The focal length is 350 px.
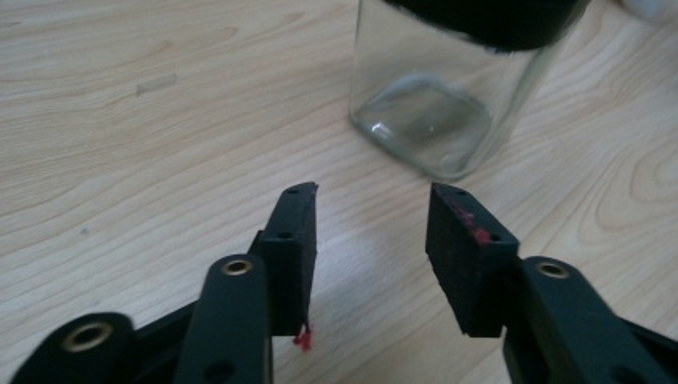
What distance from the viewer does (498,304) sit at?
0.073 metres

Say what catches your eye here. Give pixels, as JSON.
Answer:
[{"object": "jar", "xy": [446, 96]}]

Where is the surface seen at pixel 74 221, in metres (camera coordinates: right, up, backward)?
(-0.103, -0.011, -0.134)

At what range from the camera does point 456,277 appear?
82 mm

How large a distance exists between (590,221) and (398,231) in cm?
8.7

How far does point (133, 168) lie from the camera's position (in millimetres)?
152

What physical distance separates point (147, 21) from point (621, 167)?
291mm

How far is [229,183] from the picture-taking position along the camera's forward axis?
0.151m

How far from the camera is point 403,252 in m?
0.137

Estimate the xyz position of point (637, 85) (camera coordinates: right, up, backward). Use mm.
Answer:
(192, 69, -223)

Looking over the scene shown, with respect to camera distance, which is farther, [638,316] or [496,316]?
[638,316]

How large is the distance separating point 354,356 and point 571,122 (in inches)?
6.94

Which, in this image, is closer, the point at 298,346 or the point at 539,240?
the point at 298,346

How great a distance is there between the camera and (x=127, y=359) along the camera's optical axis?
0.171 ft

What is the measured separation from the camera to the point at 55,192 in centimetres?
14.1

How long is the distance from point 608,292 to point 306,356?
0.383 ft

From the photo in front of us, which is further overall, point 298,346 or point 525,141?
point 525,141

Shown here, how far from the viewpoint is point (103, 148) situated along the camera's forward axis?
15.8 cm
